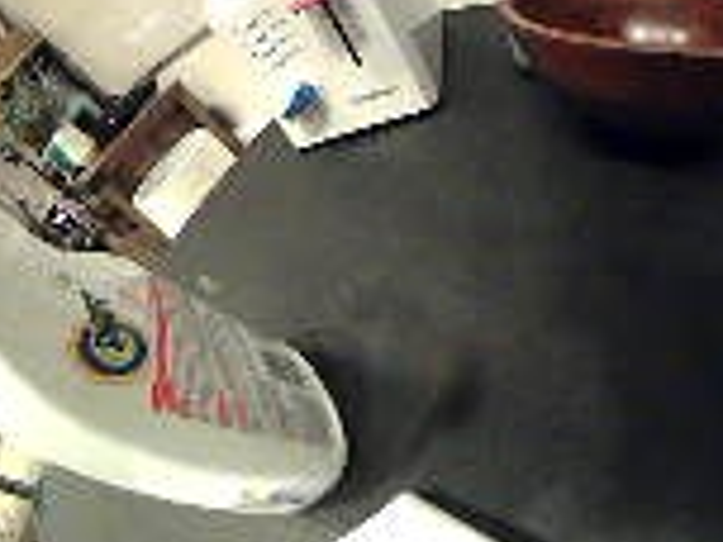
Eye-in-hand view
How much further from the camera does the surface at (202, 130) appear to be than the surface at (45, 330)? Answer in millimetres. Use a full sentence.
The extra depth of the surface at (202, 130) over the surface at (45, 330) is 824 millimetres.
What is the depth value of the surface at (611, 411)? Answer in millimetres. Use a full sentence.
Relative to the camera, the surface at (611, 411) sits at a depth of 134 millimetres.
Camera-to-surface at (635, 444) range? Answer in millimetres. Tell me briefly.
The surface at (635, 444) is at a depth of 121 millimetres.
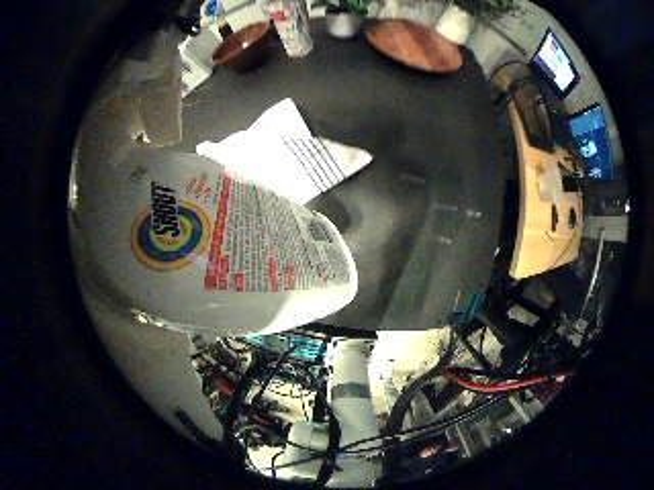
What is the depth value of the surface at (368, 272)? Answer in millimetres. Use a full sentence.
Relative to the camera, the surface at (368, 272) sits at a depth of 269 millimetres.
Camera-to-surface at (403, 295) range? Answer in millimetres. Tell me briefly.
The surface at (403, 295) is at a depth of 267 millimetres.
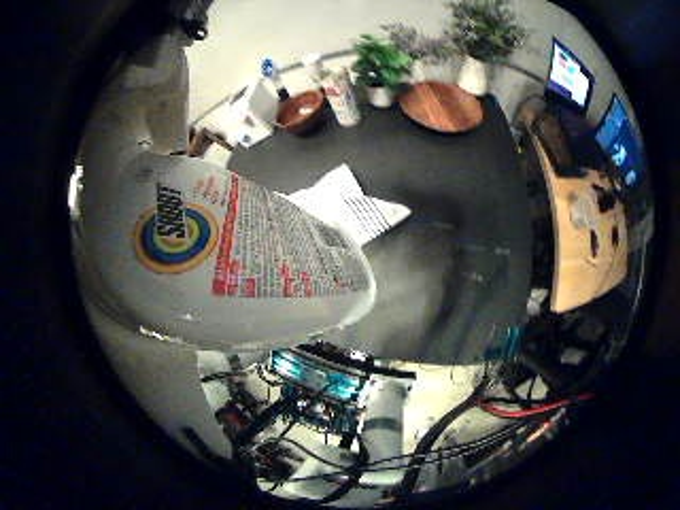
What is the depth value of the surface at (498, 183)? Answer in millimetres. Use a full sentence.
Relative to the camera, the surface at (498, 183) sits at a depth of 331 millimetres.
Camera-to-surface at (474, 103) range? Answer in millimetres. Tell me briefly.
The surface at (474, 103) is at a depth of 370 millimetres.
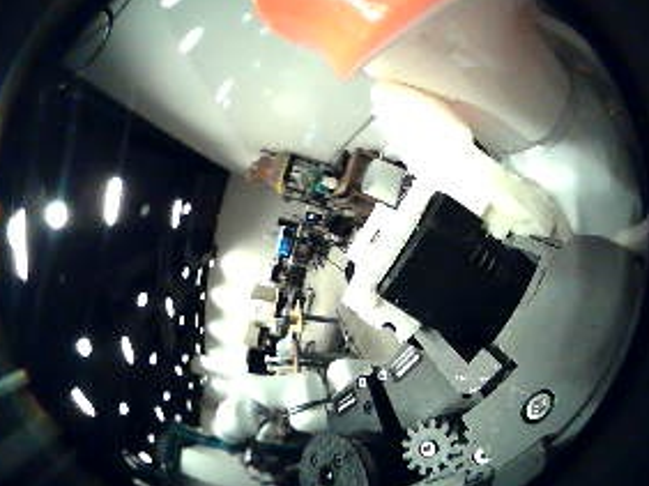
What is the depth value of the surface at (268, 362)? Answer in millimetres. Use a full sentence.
Relative to the camera, the surface at (268, 362) sits at a depth of 1703 millimetres.
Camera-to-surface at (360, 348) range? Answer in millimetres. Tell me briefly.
The surface at (360, 348) is at a depth of 2025 millimetres.
